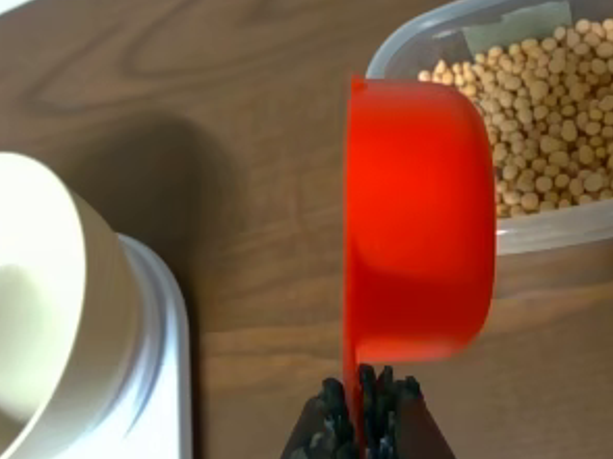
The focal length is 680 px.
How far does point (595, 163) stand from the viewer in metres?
0.27

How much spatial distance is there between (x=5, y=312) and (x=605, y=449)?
32.3 centimetres

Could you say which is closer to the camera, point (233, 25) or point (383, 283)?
point (383, 283)

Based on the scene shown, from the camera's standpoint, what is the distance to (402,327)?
3.90 inches

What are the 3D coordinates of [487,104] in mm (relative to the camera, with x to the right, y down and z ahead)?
(81, -56, 296)

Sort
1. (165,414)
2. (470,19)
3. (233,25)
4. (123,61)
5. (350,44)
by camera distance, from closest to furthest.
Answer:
(470,19) → (165,414) → (350,44) → (233,25) → (123,61)

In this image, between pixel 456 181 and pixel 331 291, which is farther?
pixel 331 291

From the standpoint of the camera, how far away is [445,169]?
0.10 metres

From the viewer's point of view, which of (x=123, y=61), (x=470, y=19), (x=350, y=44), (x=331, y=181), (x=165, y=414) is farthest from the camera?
(x=123, y=61)

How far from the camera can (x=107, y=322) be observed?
0.31 metres

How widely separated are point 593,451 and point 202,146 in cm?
28.1

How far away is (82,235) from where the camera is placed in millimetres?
303

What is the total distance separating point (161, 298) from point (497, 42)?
21.9cm

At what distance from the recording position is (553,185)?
10.65 inches

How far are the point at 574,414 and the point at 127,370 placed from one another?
0.688 ft

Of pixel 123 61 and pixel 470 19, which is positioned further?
pixel 123 61

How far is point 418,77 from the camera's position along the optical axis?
0.32 m

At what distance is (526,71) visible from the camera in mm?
299

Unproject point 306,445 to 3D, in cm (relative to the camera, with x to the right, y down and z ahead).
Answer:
(0.0, 2.7, 8.4)

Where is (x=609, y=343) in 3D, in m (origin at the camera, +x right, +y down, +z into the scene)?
(0.134, 0.050, 0.292)

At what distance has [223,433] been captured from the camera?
1.179 feet

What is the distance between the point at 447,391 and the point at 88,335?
0.16 meters

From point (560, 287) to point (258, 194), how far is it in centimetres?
17.8
